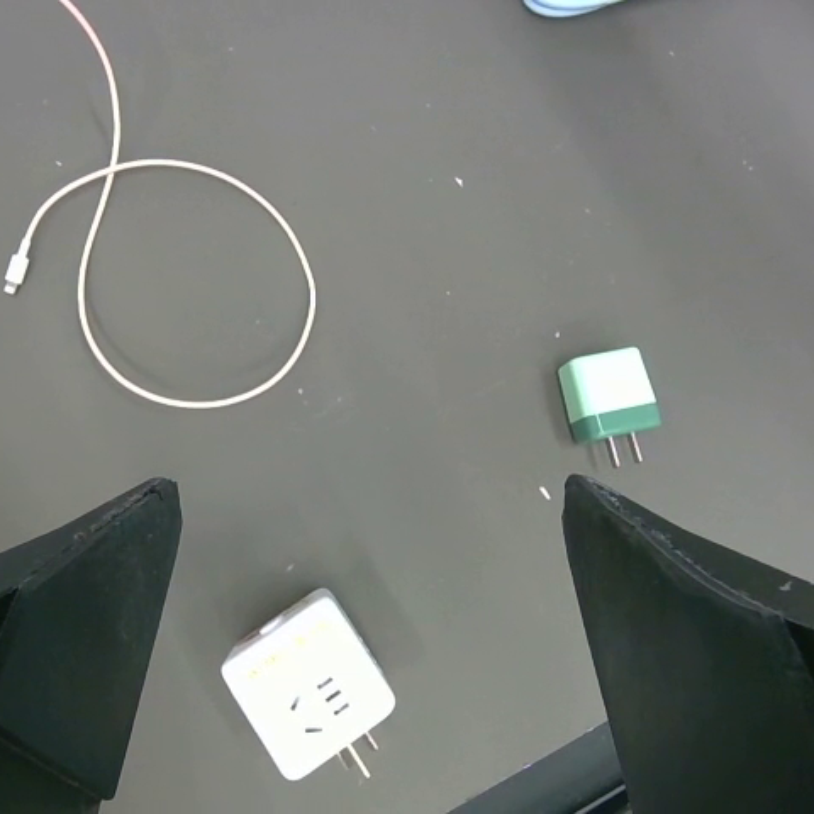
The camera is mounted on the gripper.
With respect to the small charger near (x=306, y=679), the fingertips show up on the right side of the frame.
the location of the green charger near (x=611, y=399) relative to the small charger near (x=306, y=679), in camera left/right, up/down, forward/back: 15.3 cm right, 12.0 cm up and 6.5 cm forward
